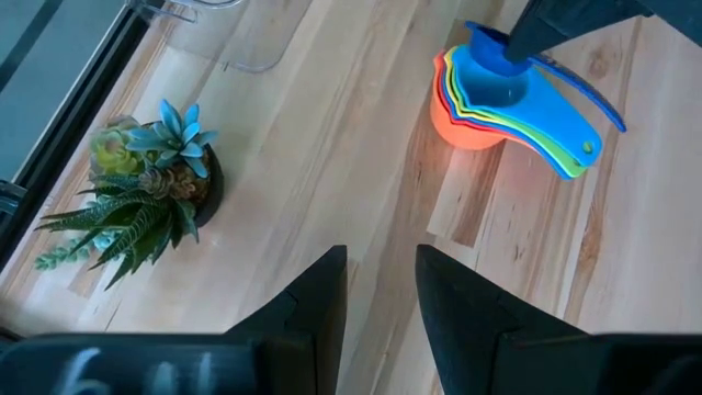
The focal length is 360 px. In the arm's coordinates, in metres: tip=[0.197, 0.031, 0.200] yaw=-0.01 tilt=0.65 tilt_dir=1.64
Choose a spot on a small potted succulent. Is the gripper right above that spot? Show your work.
Small potted succulent: at (157, 179)
Spot straight below the gripper: (380, 293)
Error right in the image ≈ -0.151 m
Error up in the image ≈ 0.070 m
Image right, in the arm's axes = (cos(yaw), sin(yaw)) = (cos(-0.01), sin(-0.01)) = (1.000, -0.010)
Image up, in the arm's axes = (-sin(yaw), cos(yaw)) = (0.010, 1.000)
Move = error right × image right + error up × image up = -0.151 × (1.000, -0.010) + 0.070 × (0.010, 1.000) = (-0.150, 0.072) m
Target = tip + move = (0.197, 0.031) + (-0.150, 0.072) = (0.047, 0.103) m
Distance to move = √((-0.150)² + 0.072²) = 0.166 m
Lined up (within 0.02 m)? 0.166 ≥ 0.02, so no
